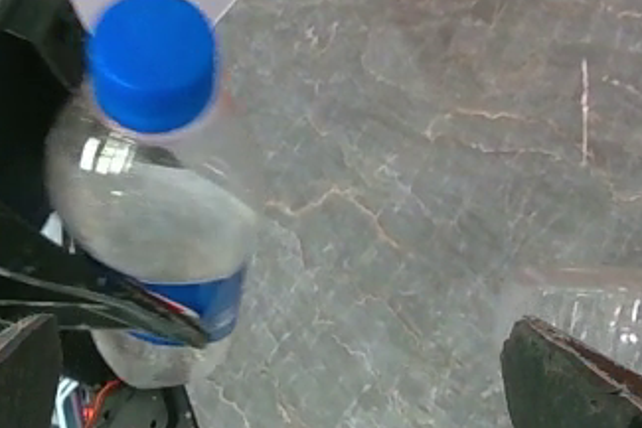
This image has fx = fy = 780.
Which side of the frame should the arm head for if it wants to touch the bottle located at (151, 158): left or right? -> left
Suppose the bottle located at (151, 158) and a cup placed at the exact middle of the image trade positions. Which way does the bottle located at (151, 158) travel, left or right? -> right
